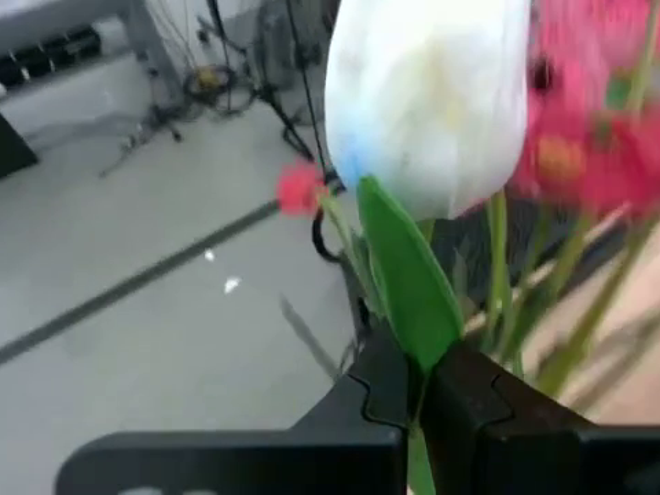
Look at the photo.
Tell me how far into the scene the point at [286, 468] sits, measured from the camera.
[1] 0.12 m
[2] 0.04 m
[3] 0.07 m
2

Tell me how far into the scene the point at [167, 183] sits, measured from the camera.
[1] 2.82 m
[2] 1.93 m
2

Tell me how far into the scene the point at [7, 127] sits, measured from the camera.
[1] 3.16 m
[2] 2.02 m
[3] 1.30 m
2

